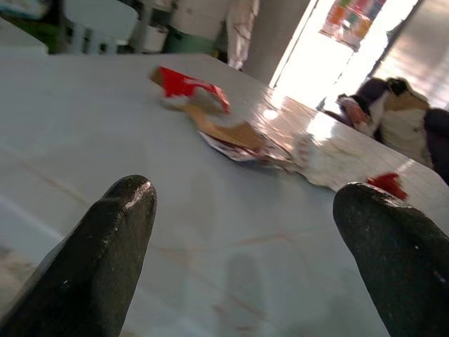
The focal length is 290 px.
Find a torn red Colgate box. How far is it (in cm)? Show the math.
Location: (178, 84)
Endpoints: (150, 79), (229, 108)
Span in the image = √((229 − 150)² + (108 − 79)²) = 84 px
True span ≈ 12.7 cm
Distance = focal length × true span / span in the image = 290 × 12.7 / 84 = 43.8 cm
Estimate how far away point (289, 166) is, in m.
0.392
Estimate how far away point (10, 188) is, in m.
0.190
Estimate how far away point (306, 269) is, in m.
0.238
